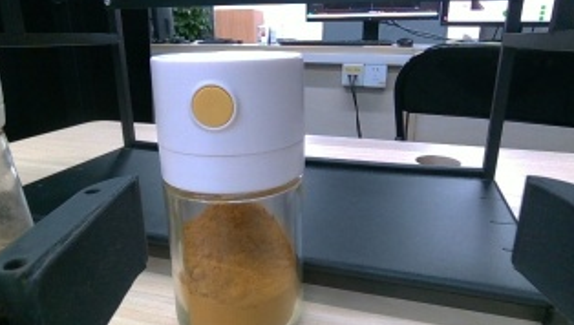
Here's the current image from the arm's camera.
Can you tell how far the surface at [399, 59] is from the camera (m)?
1.507 metres
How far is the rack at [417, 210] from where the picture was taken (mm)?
305 millimetres
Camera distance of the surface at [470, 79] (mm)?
921 millimetres
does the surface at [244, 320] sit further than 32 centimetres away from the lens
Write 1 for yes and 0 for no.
0
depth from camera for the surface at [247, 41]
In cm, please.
399.7 centimetres
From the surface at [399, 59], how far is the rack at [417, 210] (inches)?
51.9 inches
